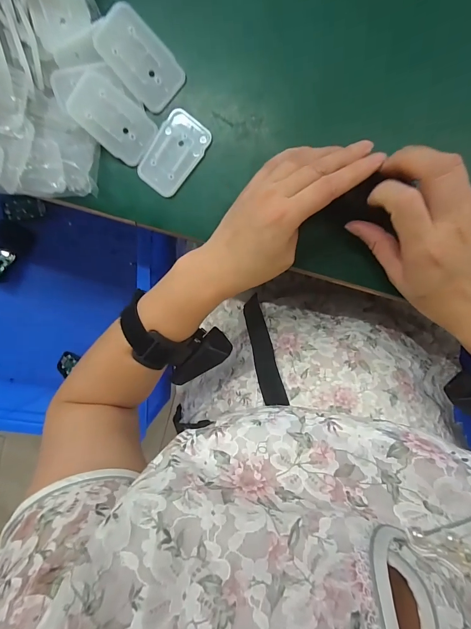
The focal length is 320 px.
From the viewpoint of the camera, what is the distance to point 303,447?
209 mm

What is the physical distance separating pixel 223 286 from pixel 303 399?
0.135m

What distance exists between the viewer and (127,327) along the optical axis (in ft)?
0.908

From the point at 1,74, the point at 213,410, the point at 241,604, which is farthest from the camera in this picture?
the point at 213,410

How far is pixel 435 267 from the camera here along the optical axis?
0.697ft

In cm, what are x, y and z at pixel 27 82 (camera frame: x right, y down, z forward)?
(-16.9, -18.8, 25.6)

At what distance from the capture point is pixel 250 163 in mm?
282

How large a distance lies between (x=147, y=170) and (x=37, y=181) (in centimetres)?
9.9

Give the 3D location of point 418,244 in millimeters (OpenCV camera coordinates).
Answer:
(121, -46, 209)

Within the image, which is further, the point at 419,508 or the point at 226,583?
the point at 419,508

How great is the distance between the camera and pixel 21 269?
581mm

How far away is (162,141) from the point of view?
11.28 inches

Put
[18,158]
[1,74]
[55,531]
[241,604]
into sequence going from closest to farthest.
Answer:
1. [241,604]
2. [55,531]
3. [1,74]
4. [18,158]

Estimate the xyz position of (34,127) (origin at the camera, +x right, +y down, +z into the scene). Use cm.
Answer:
(-17.1, -15.8, 26.7)

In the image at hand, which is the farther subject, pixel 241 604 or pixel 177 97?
pixel 177 97

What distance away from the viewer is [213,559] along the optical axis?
15.3 centimetres

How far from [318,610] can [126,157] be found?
338 mm

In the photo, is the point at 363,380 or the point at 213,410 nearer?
the point at 363,380

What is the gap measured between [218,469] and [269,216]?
17.8cm

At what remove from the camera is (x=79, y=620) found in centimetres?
13.1

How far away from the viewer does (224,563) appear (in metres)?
0.152

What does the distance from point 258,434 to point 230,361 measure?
0.526 ft

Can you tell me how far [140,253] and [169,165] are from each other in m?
0.156
